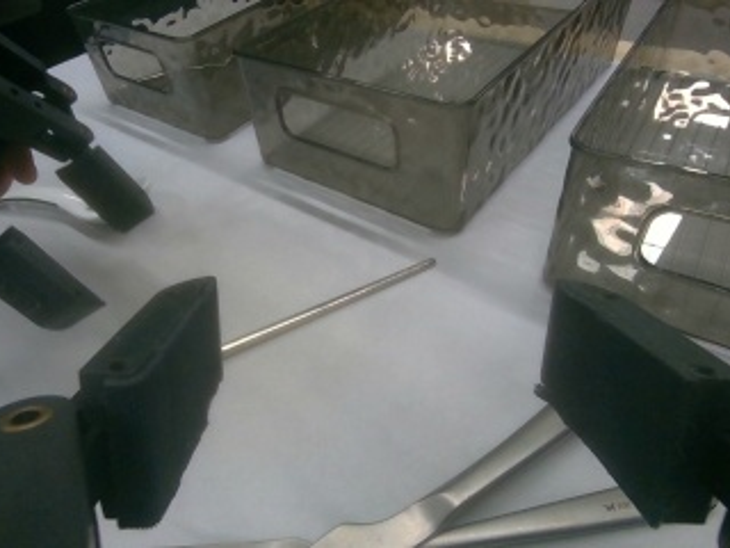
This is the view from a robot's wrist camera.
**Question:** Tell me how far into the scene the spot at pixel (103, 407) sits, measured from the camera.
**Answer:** Roughly 6.2 cm from the viewpoint.

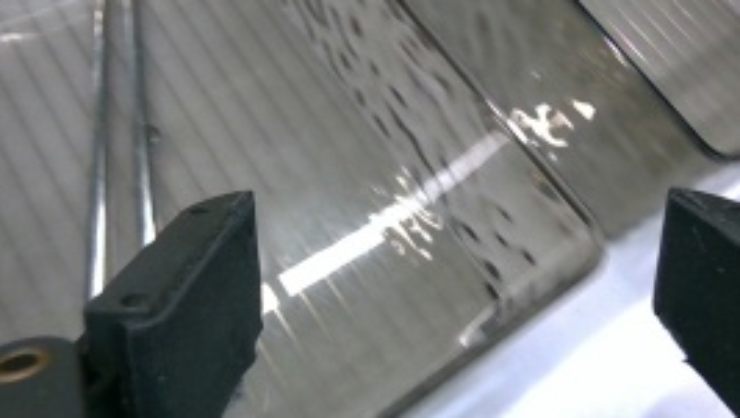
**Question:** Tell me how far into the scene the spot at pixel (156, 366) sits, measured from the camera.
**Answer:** Roughly 6.7 cm from the viewpoint.

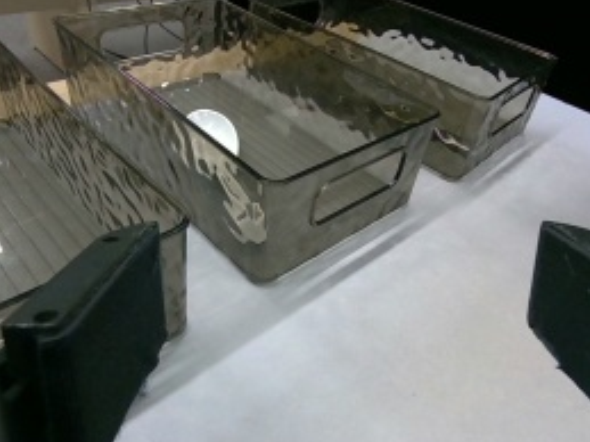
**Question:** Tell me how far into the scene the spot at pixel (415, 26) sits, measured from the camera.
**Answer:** Roughly 52.9 cm from the viewpoint.

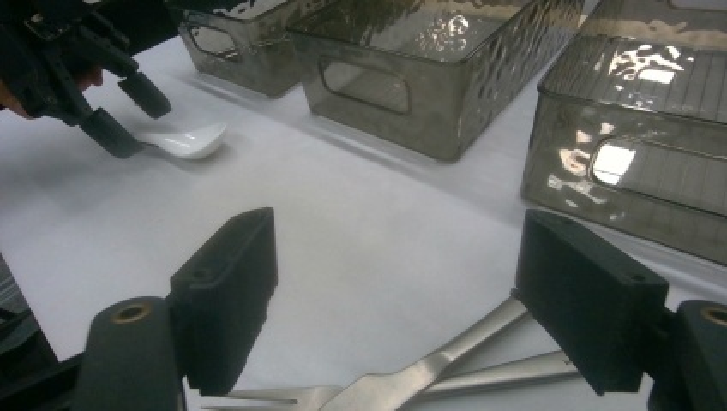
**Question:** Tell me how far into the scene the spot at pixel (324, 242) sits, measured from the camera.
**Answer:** Roughly 23.4 cm from the viewpoint.

